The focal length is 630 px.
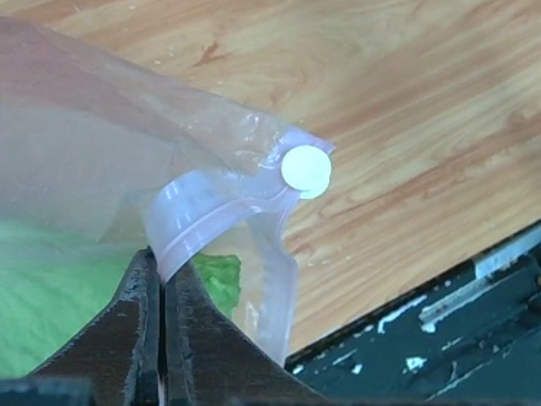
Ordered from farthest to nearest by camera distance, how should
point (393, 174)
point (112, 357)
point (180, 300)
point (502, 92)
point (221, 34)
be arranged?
point (502, 92)
point (393, 174)
point (221, 34)
point (180, 300)
point (112, 357)

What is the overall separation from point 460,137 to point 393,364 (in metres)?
0.173

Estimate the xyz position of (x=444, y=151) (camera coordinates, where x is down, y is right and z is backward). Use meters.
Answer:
(-0.038, 0.124, -0.480)

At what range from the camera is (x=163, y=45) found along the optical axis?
1.335 ft

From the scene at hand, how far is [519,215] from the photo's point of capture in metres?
0.499

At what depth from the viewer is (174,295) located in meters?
0.115

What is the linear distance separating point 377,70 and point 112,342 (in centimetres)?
40.7

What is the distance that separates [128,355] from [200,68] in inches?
13.71

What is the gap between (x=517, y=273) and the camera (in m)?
0.493

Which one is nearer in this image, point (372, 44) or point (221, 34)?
point (221, 34)

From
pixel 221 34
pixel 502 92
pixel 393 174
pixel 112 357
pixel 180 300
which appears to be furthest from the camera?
pixel 502 92

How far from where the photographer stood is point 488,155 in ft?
1.622

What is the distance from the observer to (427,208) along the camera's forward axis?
1.537 feet

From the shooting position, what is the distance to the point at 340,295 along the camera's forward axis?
43.4cm

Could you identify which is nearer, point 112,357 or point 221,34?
point 112,357

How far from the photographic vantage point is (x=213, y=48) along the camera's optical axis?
42.0 centimetres

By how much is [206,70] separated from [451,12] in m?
0.204

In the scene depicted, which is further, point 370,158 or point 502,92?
point 502,92

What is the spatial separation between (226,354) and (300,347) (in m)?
0.339

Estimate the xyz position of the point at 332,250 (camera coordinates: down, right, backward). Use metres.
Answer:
(0.032, 0.040, -0.436)

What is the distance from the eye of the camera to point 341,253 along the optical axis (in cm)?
43.8

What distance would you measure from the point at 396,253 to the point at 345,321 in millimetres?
61

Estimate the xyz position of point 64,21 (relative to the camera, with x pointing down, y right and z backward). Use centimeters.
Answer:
(-11.6, -13.1, -38.3)
